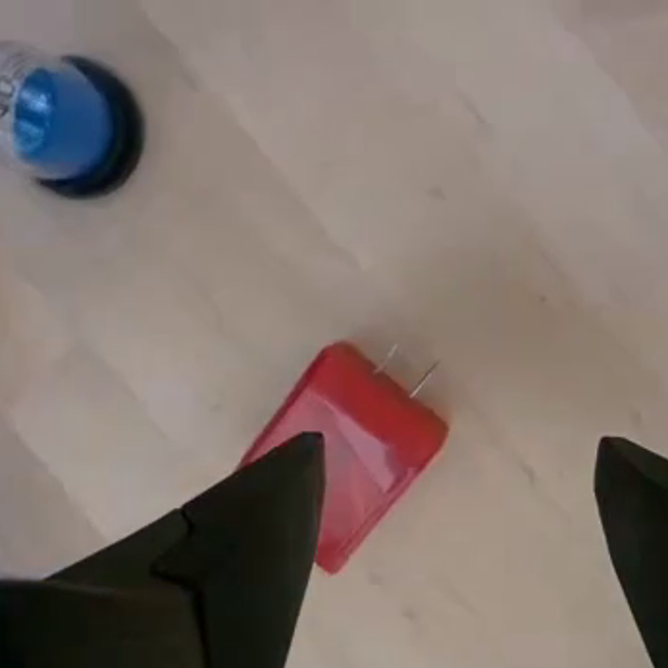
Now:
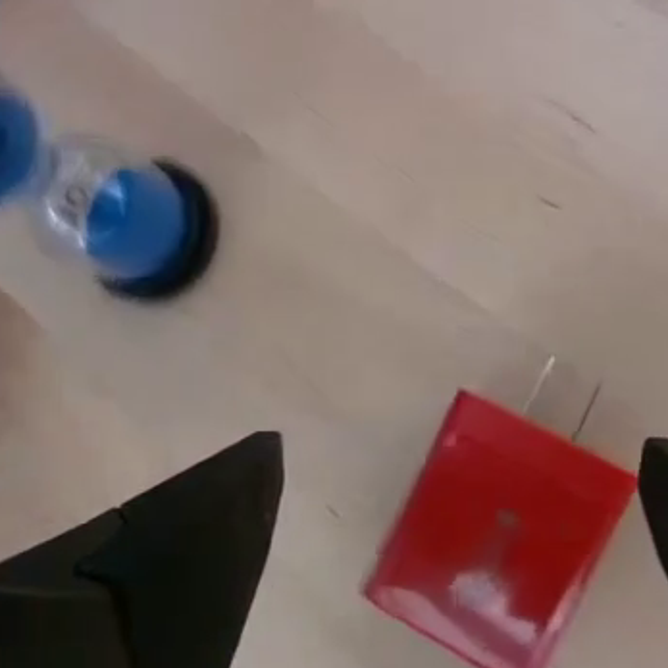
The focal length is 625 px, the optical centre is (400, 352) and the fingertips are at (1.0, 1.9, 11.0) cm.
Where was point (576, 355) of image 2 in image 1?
[425, 328]
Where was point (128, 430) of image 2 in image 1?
[43, 307]
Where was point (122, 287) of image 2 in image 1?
[49, 185]
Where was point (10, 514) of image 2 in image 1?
out of view
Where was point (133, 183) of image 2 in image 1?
[58, 93]
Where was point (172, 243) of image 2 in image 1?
[98, 150]
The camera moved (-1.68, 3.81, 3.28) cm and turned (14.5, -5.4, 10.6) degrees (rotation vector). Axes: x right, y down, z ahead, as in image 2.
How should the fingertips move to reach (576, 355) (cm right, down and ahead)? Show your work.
Match in image 1: (425, 328)
Lens distortion: small
With the camera's turn undone = (425, 328) rotated by (-14.5, 5.4, -10.6) degrees = (496, 478)
Parallax in y = 478 − 355 = 123 px
Pixels from centre = 478 − 352 = 126 px
Depth = (focal length × move down − pixels from centre × move ahead) / parallax = (625 × 3.81 − 126 × 3.28) / 123 = (2381.25 − 413.28) / 123 = 1967.97 / 123 = 16.0 cm
Right of the camera = (x − centre x) × depth / focal length = (576 − 400) × 16.0 / 625 = 4.5 cm
Down from the camera = (y − centre y) × depth / focal length = (355 − 352) × 16.0 / 625 = 0.1 cm
Offset = (right, down, depth) − fingertips = (4.5, 0.1, 16.0) − (1.0, 1.9, 11.0) = (3.5, -1.8, 5.0) cm
Between the fingers? no
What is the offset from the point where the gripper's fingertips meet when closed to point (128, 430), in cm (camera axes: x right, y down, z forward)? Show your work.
Match in image 1: (43, 307)
Lens distortion: small
With the camera's turn undone = (43, 307) rotated by (-14.5, 5.4, -10.6) degrees = (121, 524)
Parallax in y = 524 − 430 = 94 px
Pixels from centre = 524 − 352 = 172 px
Depth = (focal length × move down − pixels from centre × move ahead) / parallax = (625 × 3.81 − 172 × 3.28) / 94 = (2381.25 − 564.16) / 94 = 1817.09 / 94 = 19.3 cm
Right of the camera = (x − centre x) × depth / focal length = (128 − 400) × 19.3 / 625 = -8.4 cm
Down from the camera = (y − centre y) × depth / focal length = (430 − 352) × 19.3 / 625 = 2.4 cm
Offset = (right, down, depth) − fingertips = (-8.4, 2.4, 19.3) − (1.0, 1.9, 11.0) = (-9.4, 0.5, 8.3) cm
Between the fingers? no
